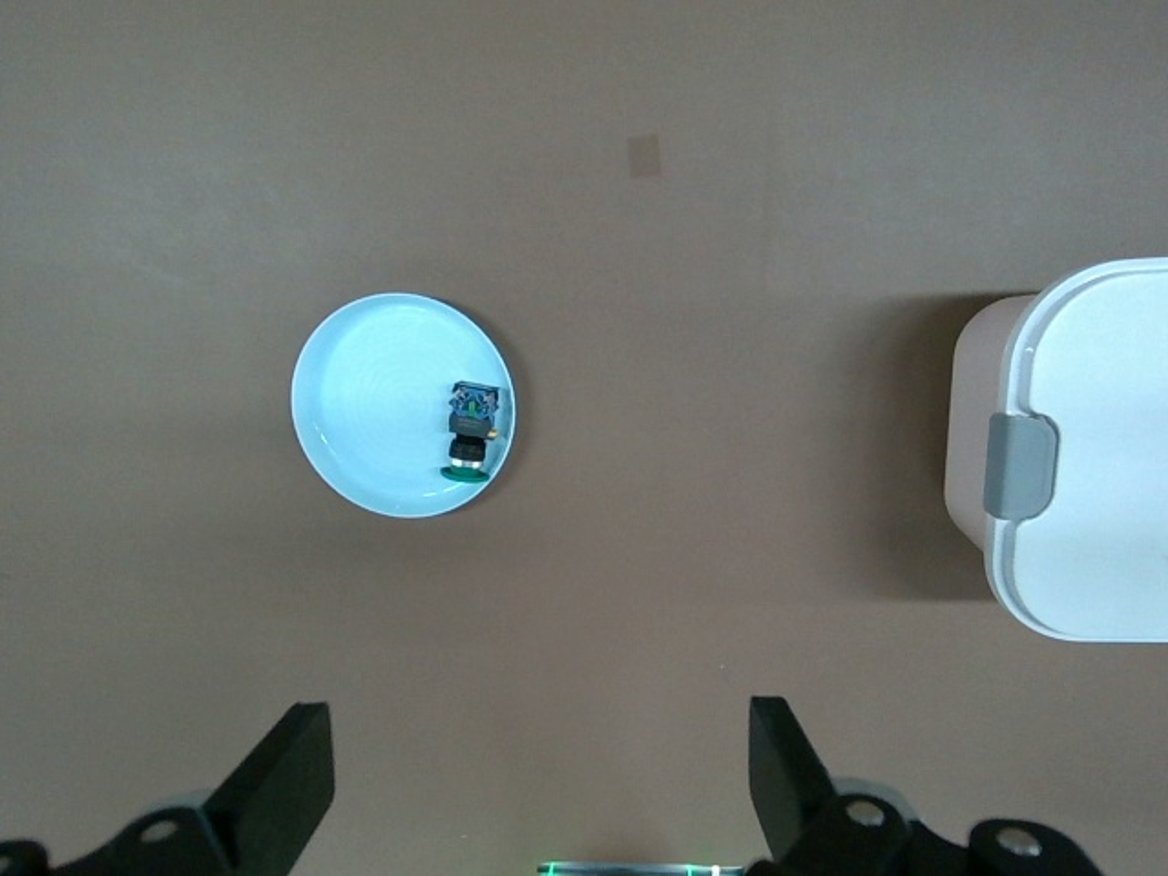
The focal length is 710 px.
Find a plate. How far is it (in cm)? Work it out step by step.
Position in the image: (378, 365)
Endpoints: (327, 482), (480, 328)
Size in the image = √((480 − 327)² + (482 − 328)²) = 217 px
Real size ≈ 18.4 cm
Depth = focal length × real size / size in the image = 710 × 18.4 / 217 = 60.2 cm
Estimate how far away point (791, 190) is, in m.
0.538
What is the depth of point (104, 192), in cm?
56.7
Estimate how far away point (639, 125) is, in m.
0.535
